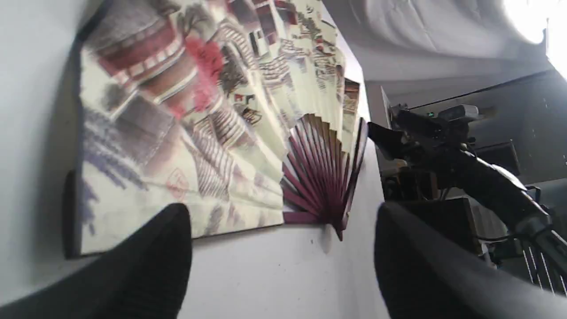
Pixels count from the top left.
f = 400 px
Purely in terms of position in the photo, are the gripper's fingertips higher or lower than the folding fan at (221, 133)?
lower

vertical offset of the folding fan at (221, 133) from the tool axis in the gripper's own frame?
down by 2.1 centimetres

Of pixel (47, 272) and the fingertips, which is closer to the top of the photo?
the fingertips

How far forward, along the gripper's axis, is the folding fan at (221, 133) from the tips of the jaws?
14.9 centimetres

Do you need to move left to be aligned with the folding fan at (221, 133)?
yes

